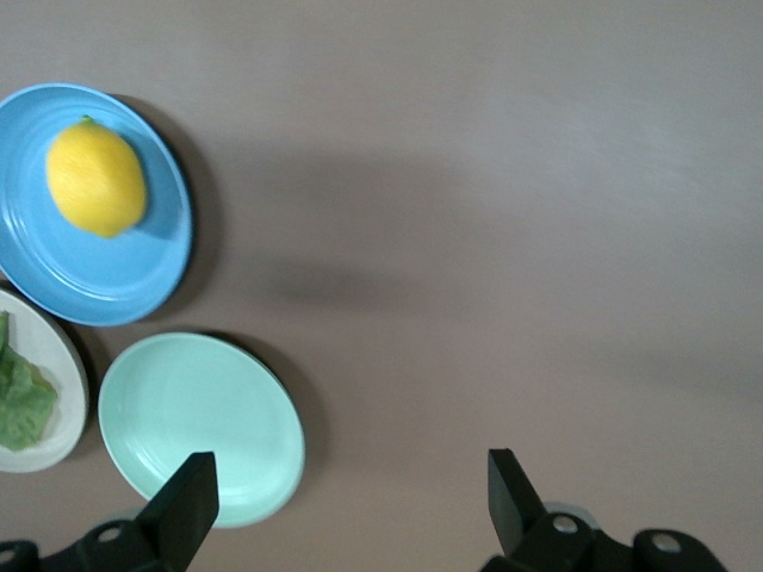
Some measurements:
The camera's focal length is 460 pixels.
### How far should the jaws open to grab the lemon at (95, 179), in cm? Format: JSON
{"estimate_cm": 6.8}

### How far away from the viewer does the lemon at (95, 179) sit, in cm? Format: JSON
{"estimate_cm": 33.4}

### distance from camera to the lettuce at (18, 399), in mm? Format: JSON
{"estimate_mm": 438}

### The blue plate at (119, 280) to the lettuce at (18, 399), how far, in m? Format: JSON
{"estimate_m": 0.171}

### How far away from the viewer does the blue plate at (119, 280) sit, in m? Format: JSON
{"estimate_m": 0.398}

